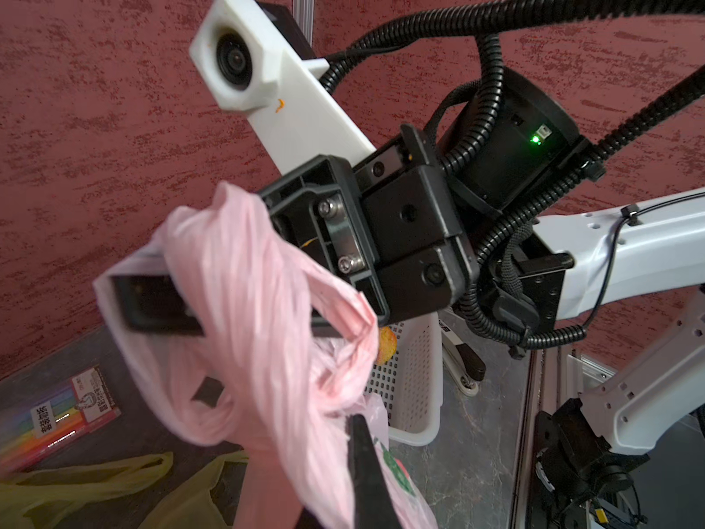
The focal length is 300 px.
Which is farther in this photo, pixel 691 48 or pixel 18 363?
pixel 18 363

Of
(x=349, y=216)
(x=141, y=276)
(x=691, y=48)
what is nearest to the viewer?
(x=141, y=276)

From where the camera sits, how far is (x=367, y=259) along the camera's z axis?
11.0 cm

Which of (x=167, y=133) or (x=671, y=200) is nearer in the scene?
(x=671, y=200)

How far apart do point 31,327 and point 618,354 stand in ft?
3.58

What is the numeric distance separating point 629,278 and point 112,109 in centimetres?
63.6

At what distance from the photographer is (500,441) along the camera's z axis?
494 millimetres

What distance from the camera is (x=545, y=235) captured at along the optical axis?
0.19m

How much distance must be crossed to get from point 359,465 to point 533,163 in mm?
147

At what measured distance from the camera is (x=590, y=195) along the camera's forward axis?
0.55m

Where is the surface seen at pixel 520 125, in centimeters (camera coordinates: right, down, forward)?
(8.1, -6.3, 14.5)

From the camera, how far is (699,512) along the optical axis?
0.46 meters

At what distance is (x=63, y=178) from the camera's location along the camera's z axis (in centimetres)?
42.3

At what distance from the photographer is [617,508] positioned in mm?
436

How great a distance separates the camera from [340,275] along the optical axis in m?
0.11

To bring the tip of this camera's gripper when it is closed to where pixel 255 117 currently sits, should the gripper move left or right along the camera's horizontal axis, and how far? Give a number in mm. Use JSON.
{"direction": "left", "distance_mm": 44}

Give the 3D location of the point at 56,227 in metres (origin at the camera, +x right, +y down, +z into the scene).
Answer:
(-0.445, -0.053, 0.438)

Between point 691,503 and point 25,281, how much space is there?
1055 millimetres

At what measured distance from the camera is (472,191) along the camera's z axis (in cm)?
16.1

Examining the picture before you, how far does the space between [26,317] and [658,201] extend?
766mm

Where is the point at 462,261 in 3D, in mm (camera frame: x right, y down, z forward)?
(39, -1, 106)

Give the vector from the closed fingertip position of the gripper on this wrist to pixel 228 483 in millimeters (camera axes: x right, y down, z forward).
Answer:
(-161, 220, 295)

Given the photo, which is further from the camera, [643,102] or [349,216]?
[643,102]

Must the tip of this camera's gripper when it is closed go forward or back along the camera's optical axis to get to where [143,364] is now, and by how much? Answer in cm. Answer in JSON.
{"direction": "back", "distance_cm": 2.7}

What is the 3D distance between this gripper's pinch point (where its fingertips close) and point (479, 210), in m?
0.12

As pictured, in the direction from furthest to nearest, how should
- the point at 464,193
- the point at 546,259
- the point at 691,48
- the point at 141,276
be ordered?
the point at 691,48, the point at 546,259, the point at 464,193, the point at 141,276

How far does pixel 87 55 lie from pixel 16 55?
7.3 centimetres
